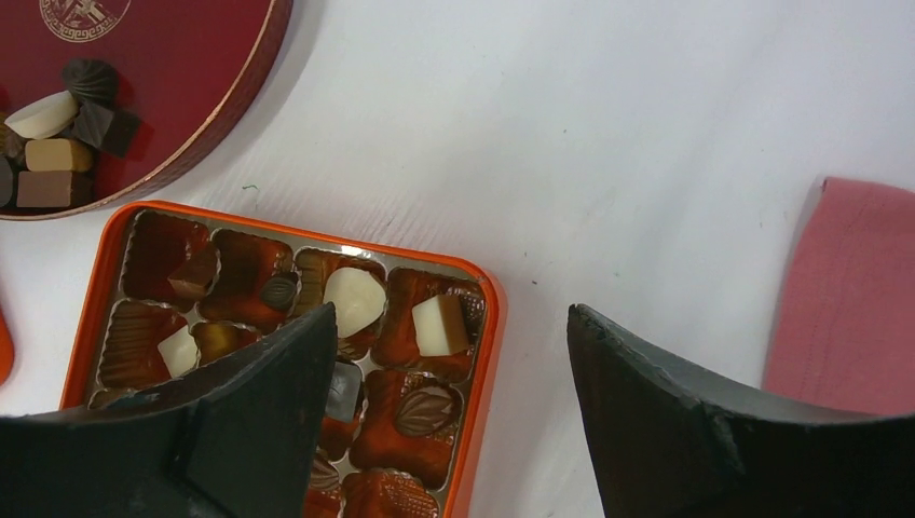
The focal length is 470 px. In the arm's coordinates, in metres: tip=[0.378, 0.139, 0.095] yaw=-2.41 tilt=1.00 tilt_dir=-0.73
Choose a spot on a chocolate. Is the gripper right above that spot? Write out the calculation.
Chocolate: pixel (424, 416)
Going straight down, the gripper lands at: (473, 312)
Gap right in the image ~ -0.022 m
Gap up in the image ~ -0.046 m
Image right, in the arm's axes = (cos(yaw), sin(yaw)) = (cos(-2.41), sin(-2.41)) = (-0.744, -0.668)
Image up, in the arm's axes = (-sin(yaw), cos(yaw)) = (0.668, -0.744)
Move = gap right * image right + gap up * image up = -0.022 * (-0.744, -0.668) + (-0.046) * (0.668, -0.744) = (-0.014, 0.049) m
New position = tip + move = (0.378, 0.139) + (-0.014, 0.049) = (0.364, 0.188) m
Length of the move = sqrt((-0.014)**2 + 0.049**2) = 0.051 m
Lined up (within 0.02 m)? 0.051 >= 0.02, so no
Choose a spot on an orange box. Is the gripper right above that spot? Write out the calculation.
Orange box: pixel (310, 253)
Going straight down, the gripper lands at: (473, 312)
Gap right in the image ~ -0.071 m
Gap up in the image ~ 0.026 m
Image right, in the arm's axes = (cos(yaw), sin(yaw)) = (cos(-2.41), sin(-2.41)) = (-0.744, -0.668)
Image up, in the arm's axes = (-sin(yaw), cos(yaw)) = (0.668, -0.744)
Move = gap right * image right + gap up * image up = -0.071 * (-0.744, -0.668) + 0.026 * (0.668, -0.744) = (0.070, 0.028) m
New position = tip + move = (0.378, 0.139) + (0.070, 0.028) = (0.448, 0.167) m
Length of the move = sqrt(0.070**2 + 0.028**2) = 0.075 m
Lined up (within 0.02 m)? 0.075 >= 0.02, so no
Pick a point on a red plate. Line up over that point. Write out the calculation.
Red plate: pixel (192, 49)
Going straight down, the gripper lands at: (473, 312)
Gap right in the image ~ -0.165 m
Gap up in the image ~ 0.153 m
Image right, in the arm's axes = (cos(yaw), sin(yaw)) = (cos(-2.41), sin(-2.41)) = (-0.744, -0.668)
Image up, in the arm's axes = (-sin(yaw), cos(yaw)) = (0.668, -0.744)
Move = gap right * image right + gap up * image up = -0.165 * (-0.744, -0.668) + 0.153 * (0.668, -0.744) = (0.225, -0.004) m
New position = tip + move = (0.378, 0.139) + (0.225, -0.004) = (0.603, 0.135) m
Length of the move = sqrt(0.225**2 + (-0.004)**2) = 0.225 m
Lined up already (within 0.02 m)? 0.225 >= 0.02, so no
